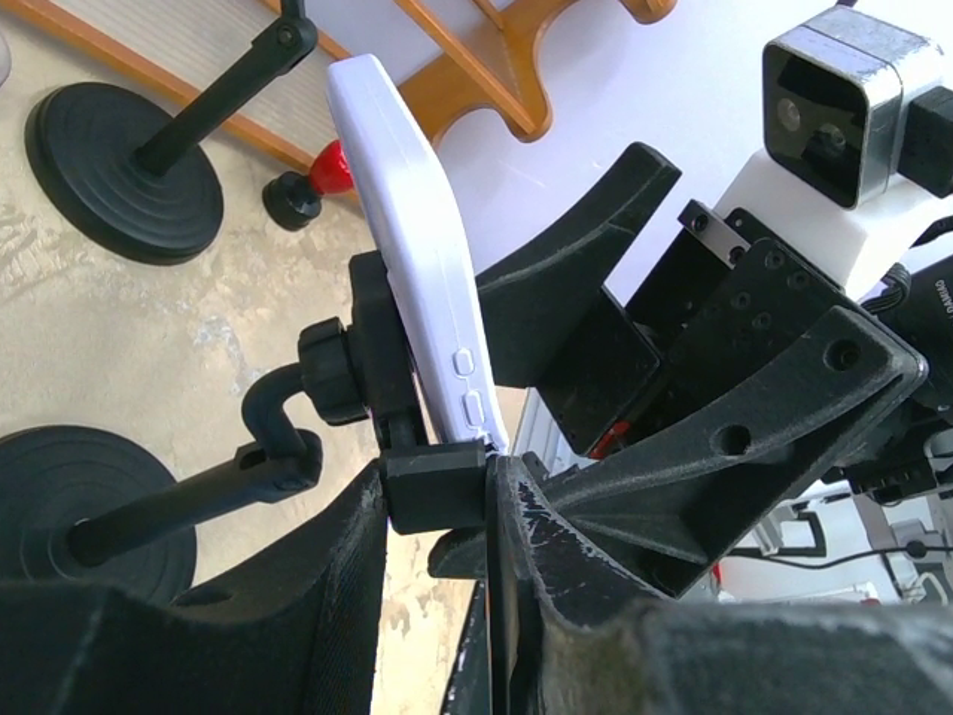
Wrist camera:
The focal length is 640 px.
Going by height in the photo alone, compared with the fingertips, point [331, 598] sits lower.
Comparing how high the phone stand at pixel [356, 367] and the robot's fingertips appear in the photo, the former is higher.
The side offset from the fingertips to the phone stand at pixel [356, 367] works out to 0.021 m left.
